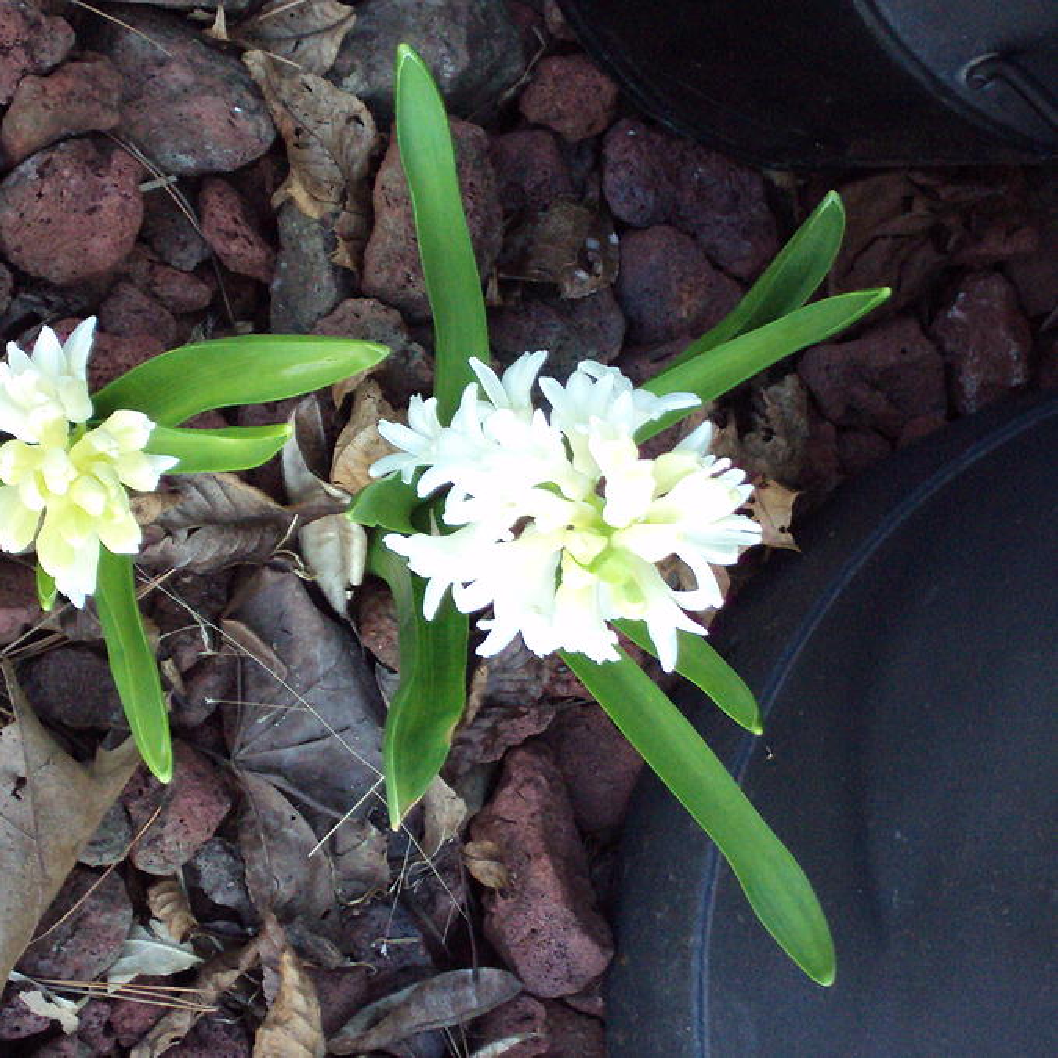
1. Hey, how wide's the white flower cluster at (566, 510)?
~8.0 centimetres
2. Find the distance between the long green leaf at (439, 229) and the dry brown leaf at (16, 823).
~19.4 centimetres
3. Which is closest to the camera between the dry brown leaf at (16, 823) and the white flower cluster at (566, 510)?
the white flower cluster
